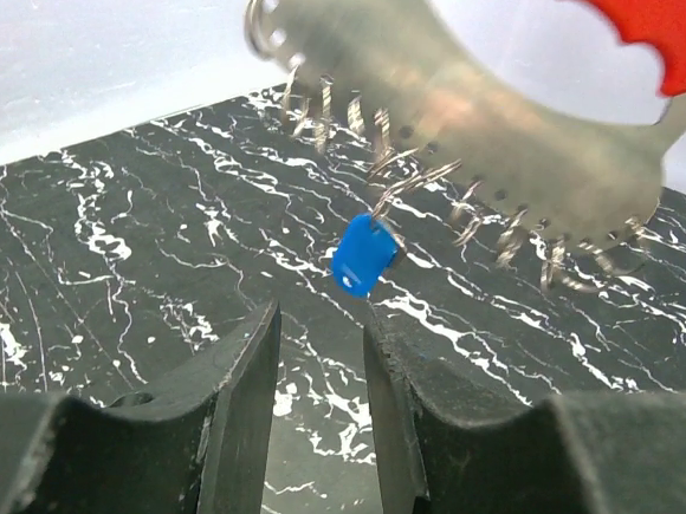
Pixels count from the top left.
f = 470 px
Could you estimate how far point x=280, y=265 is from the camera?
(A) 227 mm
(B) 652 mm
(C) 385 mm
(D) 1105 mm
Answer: C
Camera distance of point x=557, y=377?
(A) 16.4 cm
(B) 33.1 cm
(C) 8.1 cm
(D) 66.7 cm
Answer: B
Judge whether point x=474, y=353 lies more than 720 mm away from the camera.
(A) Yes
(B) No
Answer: B
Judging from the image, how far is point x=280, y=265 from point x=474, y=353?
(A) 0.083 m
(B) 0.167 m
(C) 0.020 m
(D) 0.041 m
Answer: B
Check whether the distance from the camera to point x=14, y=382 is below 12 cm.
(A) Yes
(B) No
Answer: B
